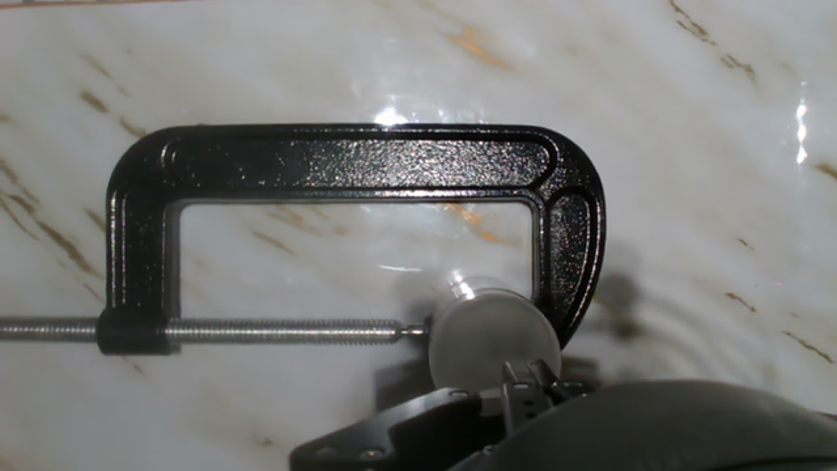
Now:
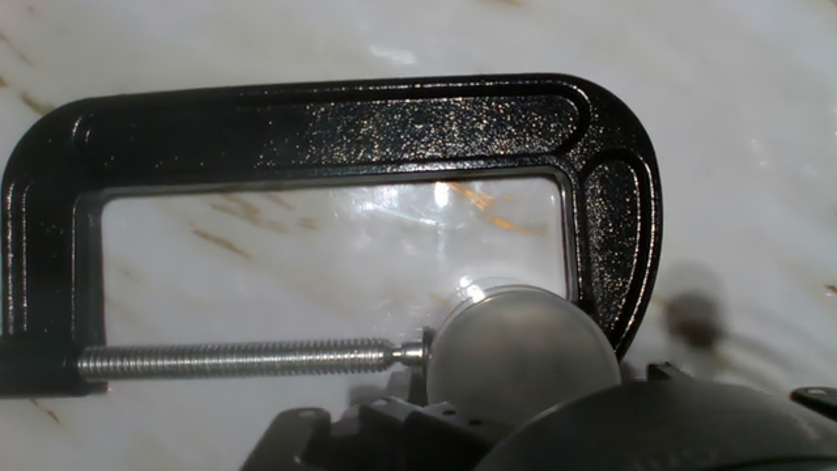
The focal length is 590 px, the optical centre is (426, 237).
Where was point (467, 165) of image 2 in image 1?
[463, 193]
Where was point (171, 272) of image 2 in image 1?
[234, 263]
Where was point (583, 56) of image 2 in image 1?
[555, 112]
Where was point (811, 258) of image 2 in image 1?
[715, 272]
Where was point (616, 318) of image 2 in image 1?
[566, 311]
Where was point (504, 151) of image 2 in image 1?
[491, 183]
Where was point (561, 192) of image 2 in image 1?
[533, 215]
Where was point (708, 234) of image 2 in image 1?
[640, 251]
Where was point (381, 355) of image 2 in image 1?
[393, 332]
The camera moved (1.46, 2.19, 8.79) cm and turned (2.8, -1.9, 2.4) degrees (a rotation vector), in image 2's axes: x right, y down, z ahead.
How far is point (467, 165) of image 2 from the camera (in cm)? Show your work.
Match in image 1: (463, 193)
Lens distortion: small
Corrected for the turn = (463, 193) rotated by (-2.8, 1.9, -2.4) degrees = (481, 220)
Shift in y = 220 - 165 = 55 px
Pixels from centre = 220 - 237 = -17 px
Depth = (focal length * move down - pixels from centre * move ahead) / shift = (590 * 2.19 - (-17) * 8.79) / 55 = (1292.1 - (-149.43)) / 55 = 1441.53 / 55 = 26.2 cm
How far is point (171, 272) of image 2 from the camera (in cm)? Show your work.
Match in image 1: (234, 263)
Lens distortion: small
Corrected for the turn = (234, 263) rotated by (-2.8, 1.9, -2.4) degrees = (257, 299)
Shift in x = 257 - 171 = 86 px
Pixels from centre = 257 - 426 = -169 px
Depth = (focal length * move right - pixels from centre * move ahead) / shift = (590 * 1.46 - (-169) * 8.79) / 86 = (861.4 - (-1485.51)) / 86 = 2346.91 / 86 = 27.3 cm
